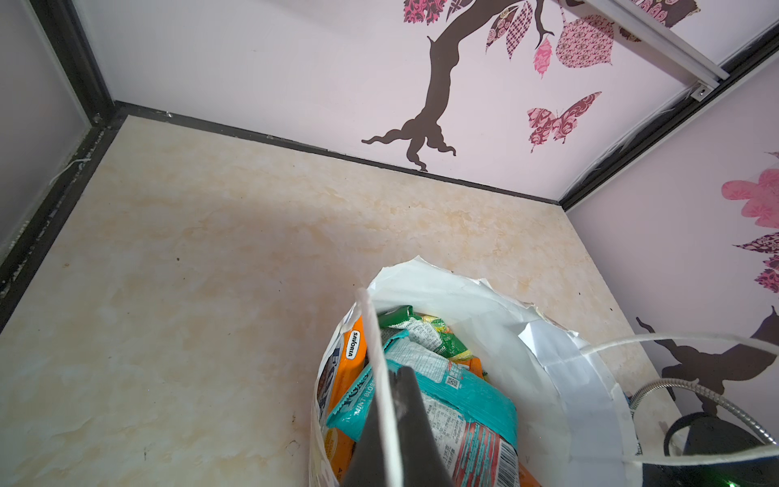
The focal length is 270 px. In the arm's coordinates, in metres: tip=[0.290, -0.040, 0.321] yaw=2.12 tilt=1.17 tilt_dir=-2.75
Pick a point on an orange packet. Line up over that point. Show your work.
Orange packet: pixel (339, 445)
Going straight down, the gripper lands at: (299, 445)
Offset right in the image ≈ 0.015 m
Offset up in the image ≈ -0.007 m
Image right, in the arm's axes = (cos(yaw), sin(yaw)) = (cos(2.12), sin(2.12)) = (-0.522, 0.853)
Image up, in the arm's axes = (-sin(yaw), cos(yaw)) = (-0.853, -0.522)
Move = offset right * image right + offset up * image up = 0.015 * (-0.522, 0.853) + (-0.007) * (-0.853, -0.522) = (-0.002, 0.016) m
New position = tip + move = (0.290, -0.040) + (-0.002, 0.016) = (0.288, -0.024) m
Distance to move = sqrt((-0.002)^2 + 0.016^2) = 0.016 m
Lined up before moving (within 0.02 m)? 0.016 < 0.02, so yes
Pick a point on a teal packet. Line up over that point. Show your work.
Teal packet: pixel (450, 384)
Going straight down, the gripper lands at: (299, 445)
Offset right in the image ≈ 0.110 m
Offset up in the image ≈ 0.036 m
Image right, in the arm's axes = (cos(yaw), sin(yaw)) = (cos(2.12), sin(2.12)) = (-0.522, 0.853)
Image up, in the arm's axes = (-sin(yaw), cos(yaw)) = (-0.853, -0.522)
Move = offset right * image right + offset up * image up = 0.110 * (-0.522, 0.853) + 0.036 * (-0.853, -0.522) = (-0.088, 0.075) m
New position = tip + move = (0.290, -0.040) + (-0.088, 0.075) = (0.202, 0.035) m
Distance to move = sqrt((-0.088)^2 + 0.075^2) = 0.116 m
Lined up before moving (within 0.02 m)? 0.116 >= 0.02, so no
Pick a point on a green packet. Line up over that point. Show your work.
Green packet: pixel (431, 333)
Going straight down, the gripper lands at: (299, 445)
Offset right in the image ≈ 0.113 m
Offset up in the image ≈ 0.091 m
Image right, in the arm's axes = (cos(yaw), sin(yaw)) = (cos(2.12), sin(2.12)) = (-0.522, 0.853)
Image up, in the arm's axes = (-sin(yaw), cos(yaw)) = (-0.853, -0.522)
Move = offset right * image right + offset up * image up = 0.113 * (-0.522, 0.853) + 0.091 * (-0.853, -0.522) = (-0.137, 0.049) m
New position = tip + move = (0.290, -0.040) + (-0.137, 0.049) = (0.153, 0.009) m
Distance to move = sqrt((-0.137)^2 + 0.049^2) = 0.145 m
Lined up before moving (within 0.02 m)? 0.145 >= 0.02, so no
